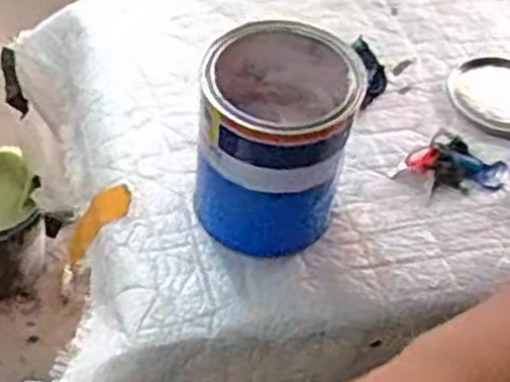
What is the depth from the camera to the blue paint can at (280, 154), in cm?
88.4
